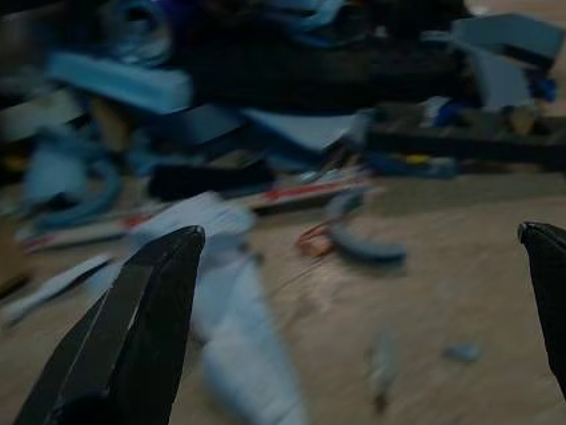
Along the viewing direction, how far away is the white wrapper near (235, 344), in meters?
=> 0.261 m.
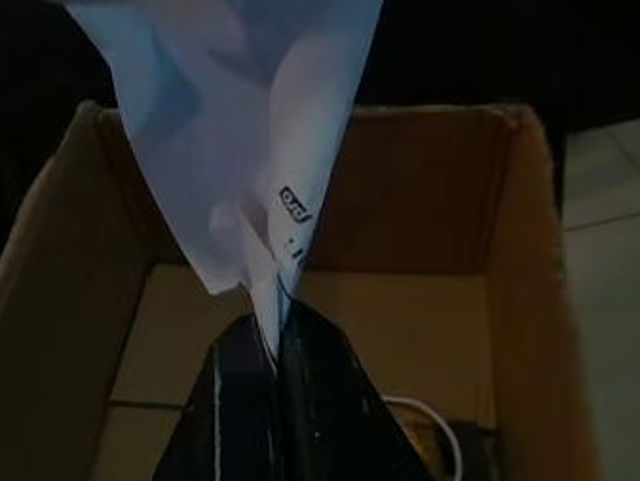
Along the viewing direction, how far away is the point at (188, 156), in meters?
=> 0.101 m.
